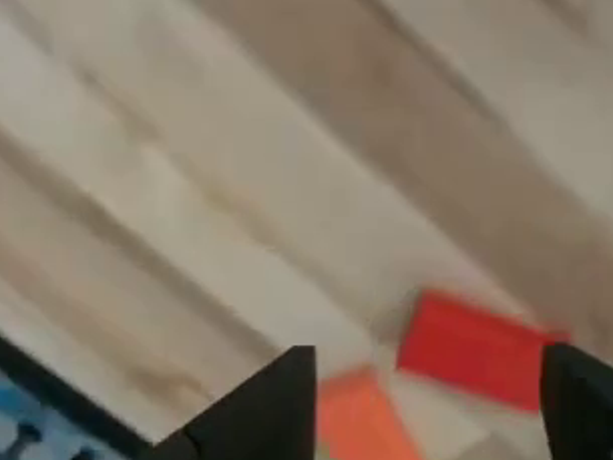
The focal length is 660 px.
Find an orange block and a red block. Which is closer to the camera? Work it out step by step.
Orange block: pixel (366, 436), depth: about 29.2 cm
Red block: pixel (481, 348), depth: about 25.4 cm
Compare the depths: 25.4 < 29.2
Closer to the camera: red block
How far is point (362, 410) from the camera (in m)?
0.285
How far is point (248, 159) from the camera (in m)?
0.246
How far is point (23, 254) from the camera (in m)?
0.284
